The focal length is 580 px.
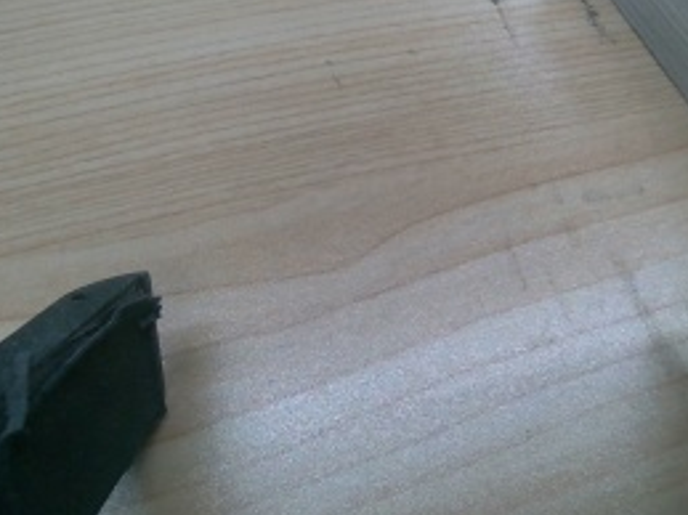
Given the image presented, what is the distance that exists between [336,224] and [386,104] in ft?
0.10

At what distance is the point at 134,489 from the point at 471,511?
54 millimetres

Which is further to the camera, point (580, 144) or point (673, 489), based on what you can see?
point (580, 144)

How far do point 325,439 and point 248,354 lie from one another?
20 mm

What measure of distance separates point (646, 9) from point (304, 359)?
10.8 cm

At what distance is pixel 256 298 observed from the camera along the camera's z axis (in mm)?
108

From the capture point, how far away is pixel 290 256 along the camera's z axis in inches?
4.38

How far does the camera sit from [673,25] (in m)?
0.12

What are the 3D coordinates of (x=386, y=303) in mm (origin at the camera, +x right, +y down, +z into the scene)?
(8, 9, 105)

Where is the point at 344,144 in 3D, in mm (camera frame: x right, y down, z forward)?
(0, -24, 122)

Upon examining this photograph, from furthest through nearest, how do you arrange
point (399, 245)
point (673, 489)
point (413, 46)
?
1. point (413, 46)
2. point (399, 245)
3. point (673, 489)

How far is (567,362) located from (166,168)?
8.8 centimetres

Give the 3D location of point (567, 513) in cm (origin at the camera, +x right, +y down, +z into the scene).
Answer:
(3.5, 4.0, 8.8)

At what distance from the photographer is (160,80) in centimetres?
13.3

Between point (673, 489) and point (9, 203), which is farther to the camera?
point (9, 203)

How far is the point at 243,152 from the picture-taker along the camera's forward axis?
4.84 inches

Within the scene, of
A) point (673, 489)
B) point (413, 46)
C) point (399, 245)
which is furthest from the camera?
point (413, 46)

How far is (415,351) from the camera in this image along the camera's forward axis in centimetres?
10.1

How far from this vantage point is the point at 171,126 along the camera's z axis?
0.418ft

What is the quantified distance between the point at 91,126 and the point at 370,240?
67mm

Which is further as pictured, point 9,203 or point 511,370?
point 9,203

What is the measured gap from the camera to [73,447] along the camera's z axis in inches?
2.70

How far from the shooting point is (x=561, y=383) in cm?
9.7
